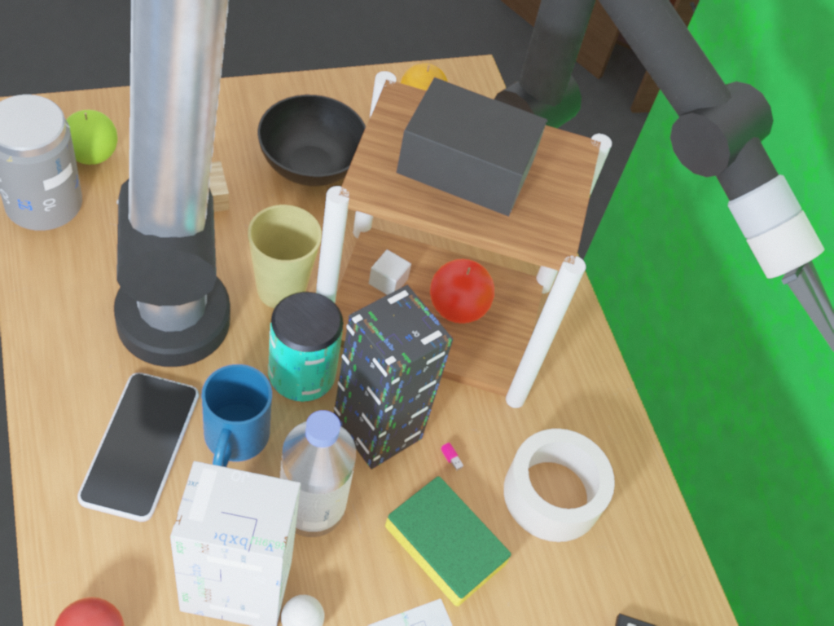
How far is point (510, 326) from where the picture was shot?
4.030 ft

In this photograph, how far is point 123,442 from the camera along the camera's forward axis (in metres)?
1.088

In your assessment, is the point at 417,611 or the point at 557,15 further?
the point at 557,15

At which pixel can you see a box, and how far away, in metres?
(234, 544), 0.862 metres

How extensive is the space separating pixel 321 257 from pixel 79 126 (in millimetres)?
389

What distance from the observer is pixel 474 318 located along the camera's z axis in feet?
3.905

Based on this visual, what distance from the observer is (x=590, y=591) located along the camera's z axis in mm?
1077

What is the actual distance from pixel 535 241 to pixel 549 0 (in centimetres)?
29.0

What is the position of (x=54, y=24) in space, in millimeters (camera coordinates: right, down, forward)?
(-806, -641, 2365)

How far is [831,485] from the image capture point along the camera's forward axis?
1414 mm

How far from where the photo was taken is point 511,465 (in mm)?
1106

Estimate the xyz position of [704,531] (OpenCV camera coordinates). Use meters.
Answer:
(0.477, 0.361, 1.758)

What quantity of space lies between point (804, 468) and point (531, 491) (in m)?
0.573

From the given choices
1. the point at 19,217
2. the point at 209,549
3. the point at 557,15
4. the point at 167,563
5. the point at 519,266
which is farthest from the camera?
the point at 519,266

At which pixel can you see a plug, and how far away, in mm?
(451, 456), 1127 mm

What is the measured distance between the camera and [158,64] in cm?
83.2

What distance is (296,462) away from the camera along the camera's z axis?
966mm

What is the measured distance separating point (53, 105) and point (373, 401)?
0.487 meters

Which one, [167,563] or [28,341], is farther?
[28,341]
